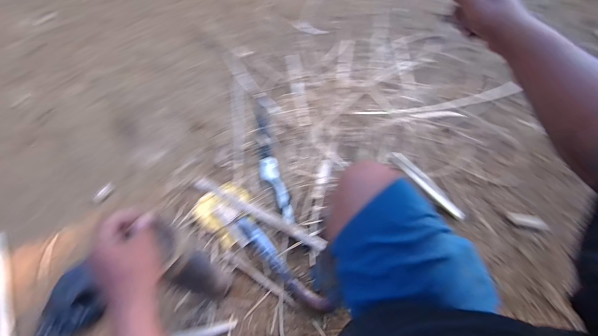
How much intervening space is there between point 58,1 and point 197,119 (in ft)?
4.59

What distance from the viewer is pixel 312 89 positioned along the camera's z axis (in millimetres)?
1185

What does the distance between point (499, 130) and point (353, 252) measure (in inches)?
38.14

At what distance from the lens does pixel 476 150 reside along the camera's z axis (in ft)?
3.50

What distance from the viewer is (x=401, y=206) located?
449 mm

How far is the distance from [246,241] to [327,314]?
0.31m

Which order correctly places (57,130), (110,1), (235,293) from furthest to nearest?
(110,1), (57,130), (235,293)

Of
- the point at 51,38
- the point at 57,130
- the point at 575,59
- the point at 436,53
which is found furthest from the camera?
the point at 51,38

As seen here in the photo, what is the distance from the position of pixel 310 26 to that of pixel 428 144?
808 millimetres

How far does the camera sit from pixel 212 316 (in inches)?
31.79

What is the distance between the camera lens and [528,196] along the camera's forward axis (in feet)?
3.28

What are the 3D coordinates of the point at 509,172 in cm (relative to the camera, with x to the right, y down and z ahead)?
(73.3, 1.5, 103.2)

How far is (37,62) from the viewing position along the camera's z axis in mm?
1382

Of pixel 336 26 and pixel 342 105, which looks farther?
pixel 336 26

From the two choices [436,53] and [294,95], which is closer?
[294,95]

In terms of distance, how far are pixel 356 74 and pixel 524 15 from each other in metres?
0.88

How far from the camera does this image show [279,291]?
83.8cm

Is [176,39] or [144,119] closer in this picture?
[144,119]

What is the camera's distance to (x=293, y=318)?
2.680 feet

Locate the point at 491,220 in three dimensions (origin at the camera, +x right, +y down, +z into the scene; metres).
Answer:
(0.612, 0.168, 0.943)

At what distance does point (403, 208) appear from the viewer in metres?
0.45

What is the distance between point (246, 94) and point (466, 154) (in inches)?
33.73

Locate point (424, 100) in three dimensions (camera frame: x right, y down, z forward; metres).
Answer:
(0.494, -0.268, 1.167)
